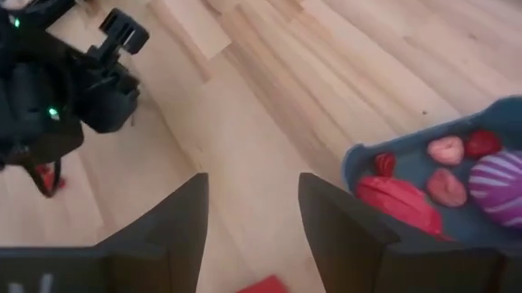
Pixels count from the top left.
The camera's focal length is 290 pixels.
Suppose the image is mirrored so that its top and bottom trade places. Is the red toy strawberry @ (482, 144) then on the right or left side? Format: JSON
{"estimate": "right"}
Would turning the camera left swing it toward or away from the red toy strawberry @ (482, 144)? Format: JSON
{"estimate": "away from"}
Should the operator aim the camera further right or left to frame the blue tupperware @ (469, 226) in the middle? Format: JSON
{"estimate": "right"}
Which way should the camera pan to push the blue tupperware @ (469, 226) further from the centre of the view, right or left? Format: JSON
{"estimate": "left"}
